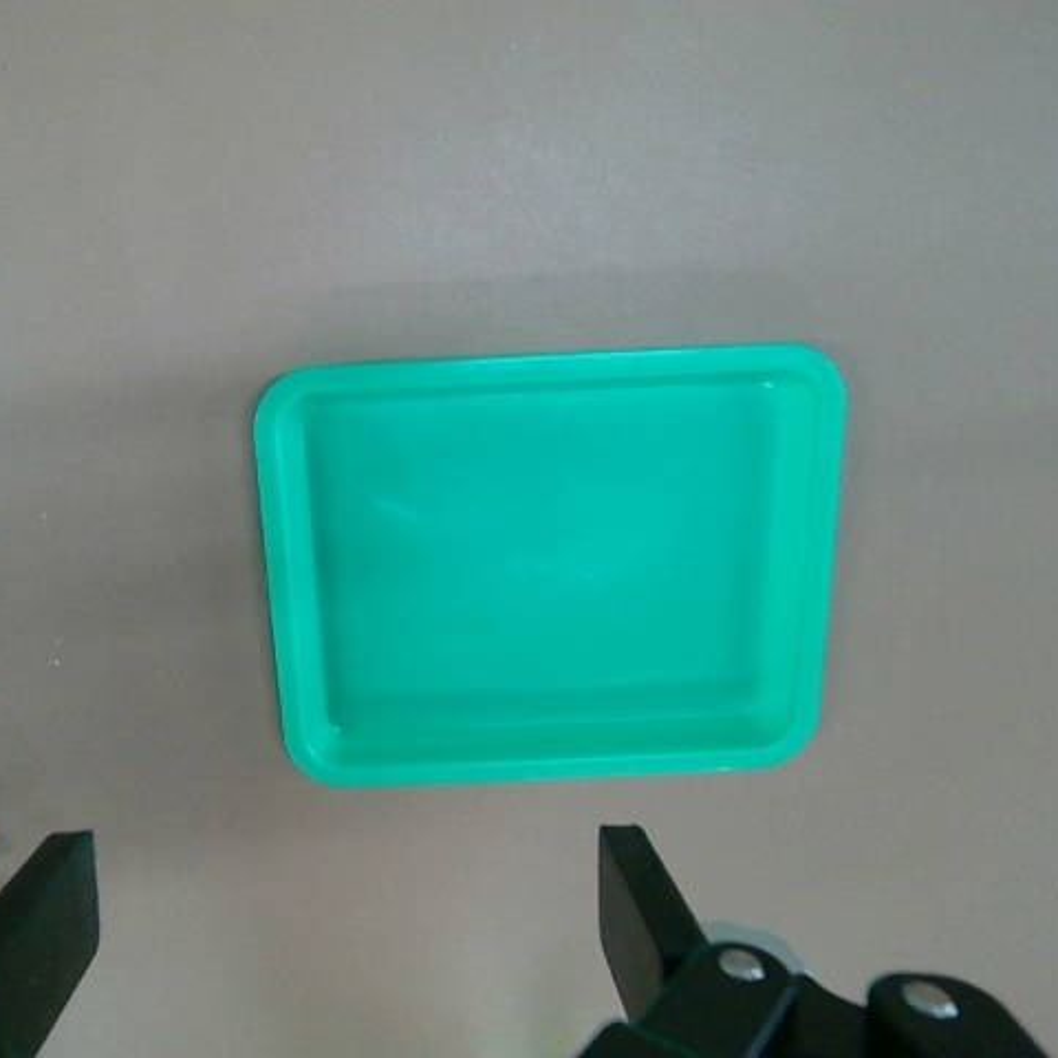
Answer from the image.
<question>For the green tray seen at 547,567, is its width over 700 mm? Reply YES or NO.</question>
<answer>NO.</answer>
